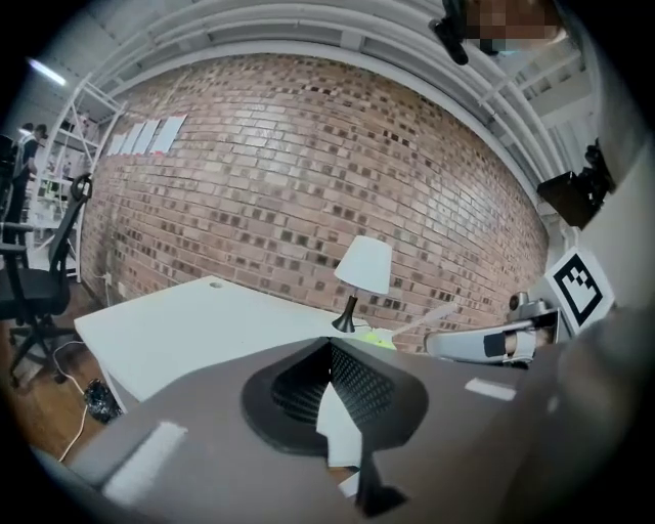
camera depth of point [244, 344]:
32 cm
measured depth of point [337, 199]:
70 cm
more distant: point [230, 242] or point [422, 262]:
point [422, 262]
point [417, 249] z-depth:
76 cm
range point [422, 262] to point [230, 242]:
99 cm
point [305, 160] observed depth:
67 cm
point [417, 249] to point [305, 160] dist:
73 cm
